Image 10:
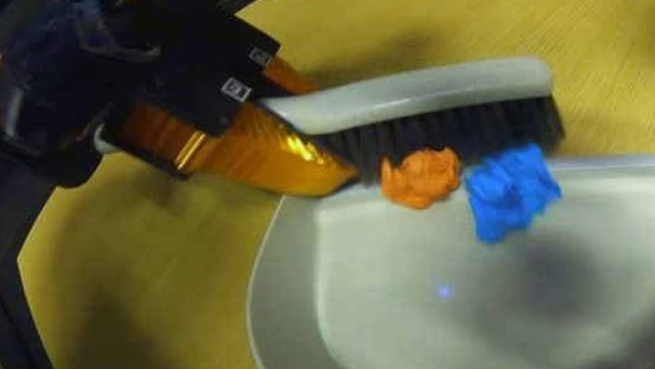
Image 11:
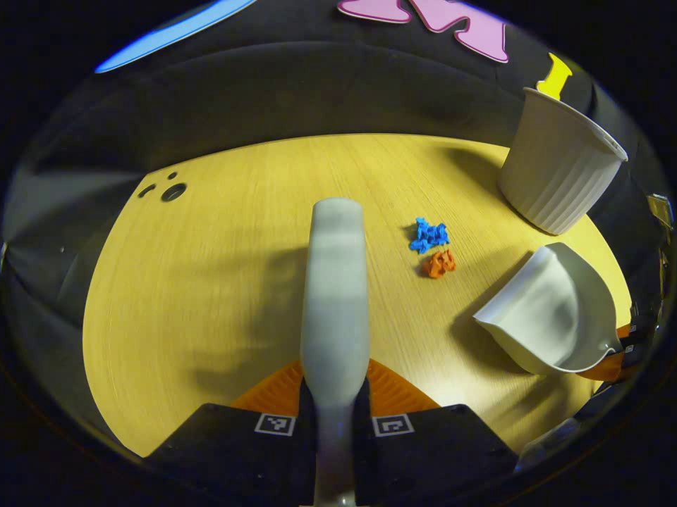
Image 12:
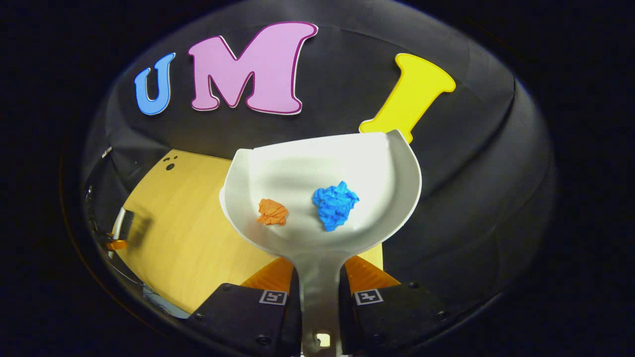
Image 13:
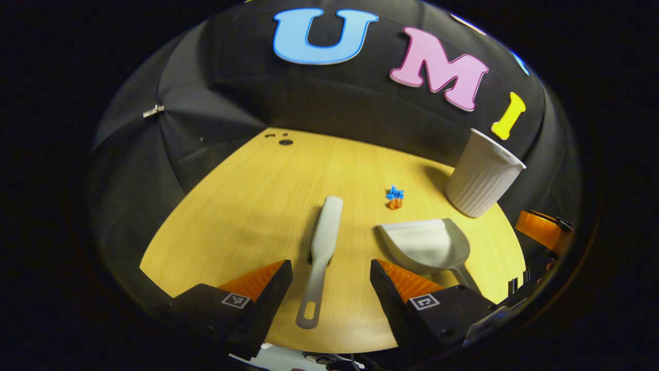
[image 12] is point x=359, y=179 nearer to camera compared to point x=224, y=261 Yes
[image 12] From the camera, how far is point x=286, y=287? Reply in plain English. 76 mm from the camera.
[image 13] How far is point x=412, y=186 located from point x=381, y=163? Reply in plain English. Looks like 146 mm.
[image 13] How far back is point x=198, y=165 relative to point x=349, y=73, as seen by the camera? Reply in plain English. About 104 mm further away.
